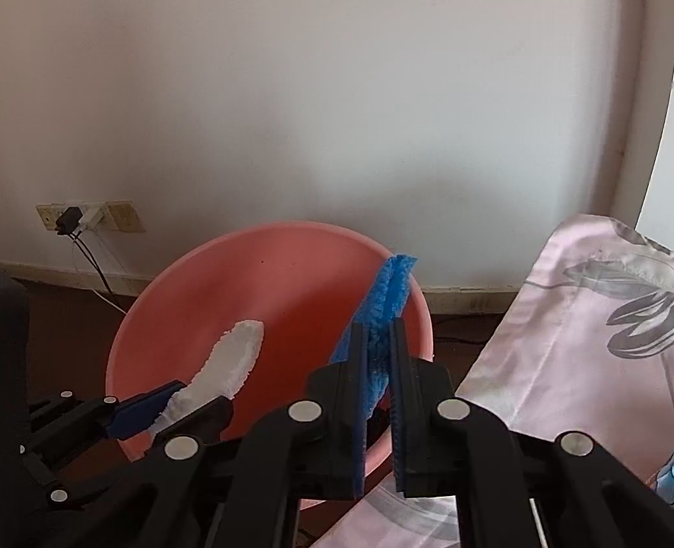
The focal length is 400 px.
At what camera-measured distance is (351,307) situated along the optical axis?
0.343 metres

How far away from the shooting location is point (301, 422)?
3.16 inches

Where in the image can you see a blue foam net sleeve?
[387, 296]

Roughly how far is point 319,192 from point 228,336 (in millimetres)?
498

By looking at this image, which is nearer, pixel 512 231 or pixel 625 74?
pixel 625 74

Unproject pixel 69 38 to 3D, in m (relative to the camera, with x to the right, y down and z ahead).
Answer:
(-0.536, -0.428, 0.545)

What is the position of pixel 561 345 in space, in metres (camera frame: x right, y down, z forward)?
(0.146, 0.051, 0.232)

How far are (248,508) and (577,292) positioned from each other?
10.83 inches

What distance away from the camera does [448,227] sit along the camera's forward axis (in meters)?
0.705

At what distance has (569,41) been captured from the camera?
419 mm

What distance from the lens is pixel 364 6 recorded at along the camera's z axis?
1.500ft

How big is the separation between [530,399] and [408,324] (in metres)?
0.090

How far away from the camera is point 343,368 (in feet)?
0.331

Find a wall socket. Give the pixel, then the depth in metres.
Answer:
(80, 218), 0.845 metres

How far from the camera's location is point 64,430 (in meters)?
0.142

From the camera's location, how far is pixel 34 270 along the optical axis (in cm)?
115.8

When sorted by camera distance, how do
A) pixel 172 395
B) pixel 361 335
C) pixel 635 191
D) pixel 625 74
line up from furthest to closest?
1. pixel 635 191
2. pixel 625 74
3. pixel 172 395
4. pixel 361 335

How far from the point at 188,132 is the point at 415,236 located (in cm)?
46.5

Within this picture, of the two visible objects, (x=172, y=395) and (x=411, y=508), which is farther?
(x=172, y=395)

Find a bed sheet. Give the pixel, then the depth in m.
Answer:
(602,322), 0.239 m
